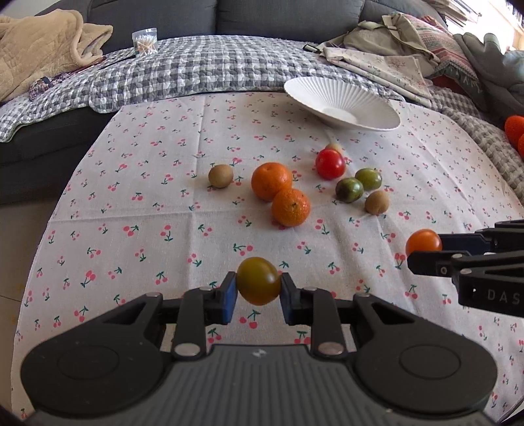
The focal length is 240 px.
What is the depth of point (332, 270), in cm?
21.1
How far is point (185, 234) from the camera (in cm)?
22.8
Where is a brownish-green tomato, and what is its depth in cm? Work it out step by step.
Pixel: (258, 280)
Opposite edges: (257, 305), (259, 257)
Span in pixels = sqrt((259 - 257)**2 + (305 - 257)**2) = 48 px
Physical span ~ 3.0 cm
Distance = focal length * physical span / span in pixels = 240 * 3.0 / 48 = 15.0 cm
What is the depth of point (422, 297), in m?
0.189
